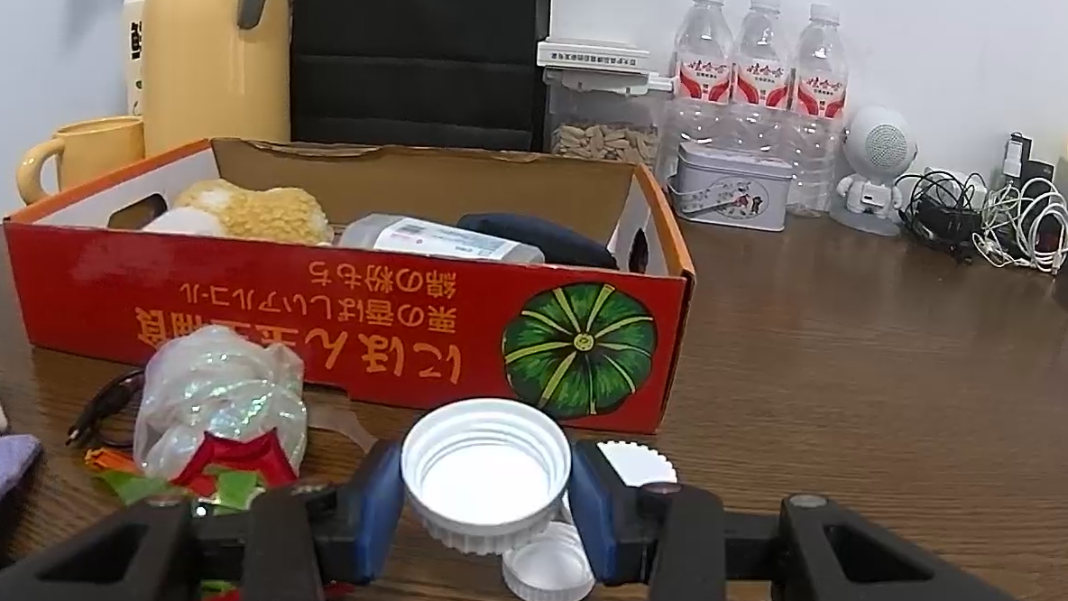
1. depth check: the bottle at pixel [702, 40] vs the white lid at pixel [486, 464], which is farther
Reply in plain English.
The bottle, by depth.
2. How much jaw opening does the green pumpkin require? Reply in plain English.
That'd be about 5.9 centimetres.
